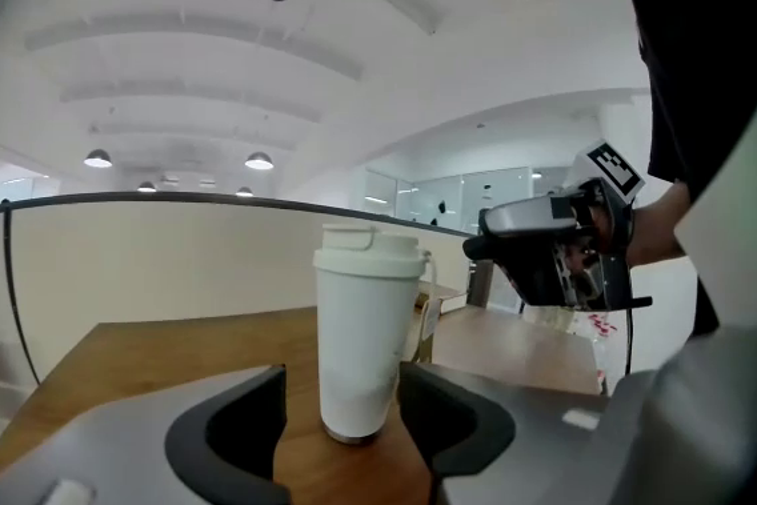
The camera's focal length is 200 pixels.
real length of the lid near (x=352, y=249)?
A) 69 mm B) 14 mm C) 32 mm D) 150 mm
A) 69 mm

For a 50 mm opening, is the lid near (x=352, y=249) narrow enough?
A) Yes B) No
A) Yes

